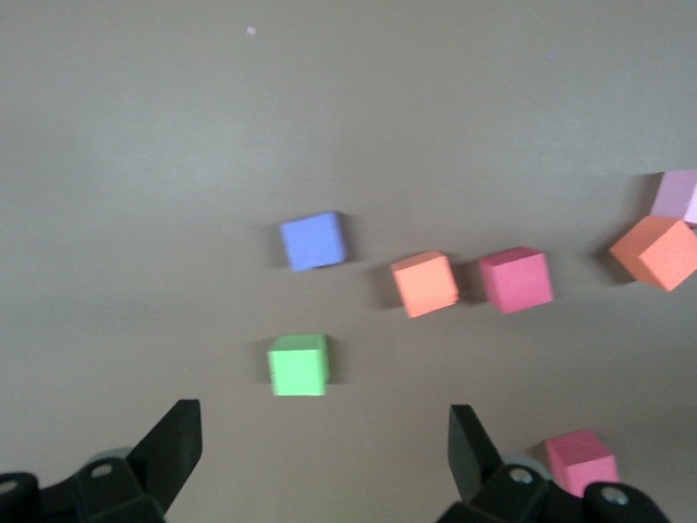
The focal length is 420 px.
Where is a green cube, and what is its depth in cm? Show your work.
Location: (296, 365)
Opposite edges: (298, 335), (298, 396)
Apparent size = 396 − 335 = 61 px
Real size ≈ 7.9 cm
Depth = focal length × real size ÷ apparent size = 420 × 7.9 ÷ 61 = 54.4 cm
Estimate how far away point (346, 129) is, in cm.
52.5
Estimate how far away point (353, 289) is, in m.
0.56
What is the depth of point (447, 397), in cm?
58.2
